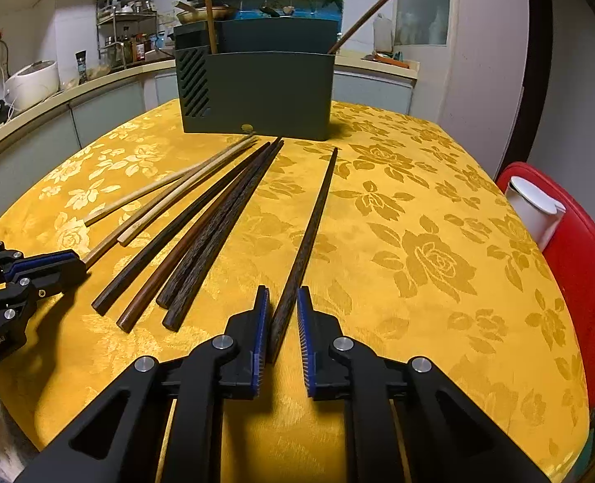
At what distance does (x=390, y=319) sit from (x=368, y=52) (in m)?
1.547

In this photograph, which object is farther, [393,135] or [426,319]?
[393,135]

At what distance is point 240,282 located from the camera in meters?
0.139

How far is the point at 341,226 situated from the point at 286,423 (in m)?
0.132

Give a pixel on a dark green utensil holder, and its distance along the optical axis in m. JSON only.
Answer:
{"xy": [258, 91], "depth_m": 0.268}

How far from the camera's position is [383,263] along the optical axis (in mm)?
156

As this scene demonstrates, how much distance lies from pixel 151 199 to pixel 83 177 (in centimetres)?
14.5

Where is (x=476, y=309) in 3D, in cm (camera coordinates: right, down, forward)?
(11.7, 4.5, 13.0)

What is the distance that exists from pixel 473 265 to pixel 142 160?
35.2 centimetres

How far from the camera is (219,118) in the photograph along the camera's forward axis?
29.9cm

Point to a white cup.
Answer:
(532, 210)

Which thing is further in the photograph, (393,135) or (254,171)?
(393,135)

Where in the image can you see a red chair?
[574, 243]

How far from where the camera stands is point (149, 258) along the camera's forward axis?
14.2 centimetres

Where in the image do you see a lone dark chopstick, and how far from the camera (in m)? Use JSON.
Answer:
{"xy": [310, 235], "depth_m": 0.169}

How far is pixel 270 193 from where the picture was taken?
0.206 m

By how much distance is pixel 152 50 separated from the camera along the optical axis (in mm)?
913

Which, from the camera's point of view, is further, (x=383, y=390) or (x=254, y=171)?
(x=254, y=171)

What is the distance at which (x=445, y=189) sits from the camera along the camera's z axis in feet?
0.789

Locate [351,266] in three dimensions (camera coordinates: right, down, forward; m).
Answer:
(0.033, 0.016, 0.153)

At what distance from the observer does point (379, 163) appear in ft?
0.875
